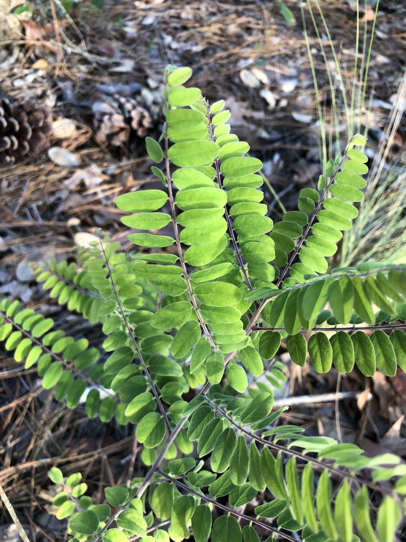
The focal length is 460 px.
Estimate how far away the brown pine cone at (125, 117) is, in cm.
57.7
